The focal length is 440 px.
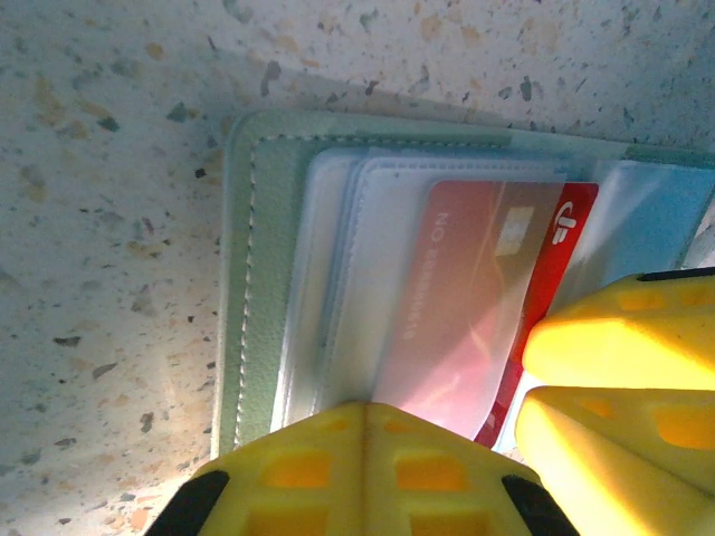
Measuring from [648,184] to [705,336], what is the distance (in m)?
0.044

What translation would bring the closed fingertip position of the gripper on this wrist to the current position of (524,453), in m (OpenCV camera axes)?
(0.035, 0.007, 0.001)

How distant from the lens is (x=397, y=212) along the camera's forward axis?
7.6 centimetres

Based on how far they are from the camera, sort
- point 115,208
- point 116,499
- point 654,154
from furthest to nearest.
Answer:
point 654,154, point 116,499, point 115,208

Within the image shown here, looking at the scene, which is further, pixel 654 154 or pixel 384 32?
pixel 654 154

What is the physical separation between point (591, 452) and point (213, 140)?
0.271ft

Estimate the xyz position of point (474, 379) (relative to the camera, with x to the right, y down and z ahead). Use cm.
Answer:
(3.0, 2.9, 11.1)

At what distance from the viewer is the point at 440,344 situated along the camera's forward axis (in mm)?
98

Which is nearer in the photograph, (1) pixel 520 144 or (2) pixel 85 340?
(2) pixel 85 340

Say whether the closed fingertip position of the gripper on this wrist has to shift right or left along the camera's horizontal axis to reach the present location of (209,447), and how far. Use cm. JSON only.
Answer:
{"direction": "left", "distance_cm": 3.1}

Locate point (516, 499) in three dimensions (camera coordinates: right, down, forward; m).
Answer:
(0.021, 0.031, 0.057)

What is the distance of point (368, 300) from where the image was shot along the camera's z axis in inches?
3.20

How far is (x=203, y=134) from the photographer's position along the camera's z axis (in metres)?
0.062

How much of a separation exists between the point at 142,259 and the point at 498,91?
7.2cm

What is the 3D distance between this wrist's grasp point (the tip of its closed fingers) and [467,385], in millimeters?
32

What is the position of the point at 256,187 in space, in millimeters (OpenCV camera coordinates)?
(-16, -12, 67)

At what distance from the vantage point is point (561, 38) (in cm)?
8.7

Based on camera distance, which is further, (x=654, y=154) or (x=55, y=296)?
(x=654, y=154)

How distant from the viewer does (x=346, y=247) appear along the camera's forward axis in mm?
74

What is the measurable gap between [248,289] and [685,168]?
130 millimetres

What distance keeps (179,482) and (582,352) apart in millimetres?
100

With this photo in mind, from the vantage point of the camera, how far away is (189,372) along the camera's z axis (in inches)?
3.04

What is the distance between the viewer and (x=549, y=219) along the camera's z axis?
0.324 ft

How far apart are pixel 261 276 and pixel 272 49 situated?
35mm

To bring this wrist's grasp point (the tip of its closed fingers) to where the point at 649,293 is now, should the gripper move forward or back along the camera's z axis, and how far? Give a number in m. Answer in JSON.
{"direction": "forward", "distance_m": 0.021}

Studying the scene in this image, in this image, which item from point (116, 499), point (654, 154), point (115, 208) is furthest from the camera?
point (654, 154)

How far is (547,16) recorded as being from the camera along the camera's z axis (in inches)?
3.28
